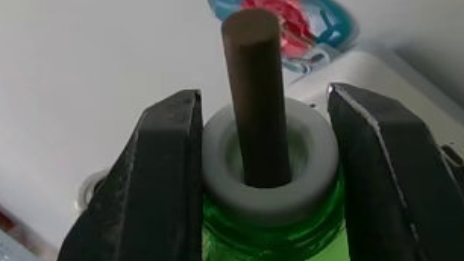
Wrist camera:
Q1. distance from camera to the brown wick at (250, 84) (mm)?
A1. 81mm

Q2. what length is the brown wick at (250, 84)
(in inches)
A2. 1.0in

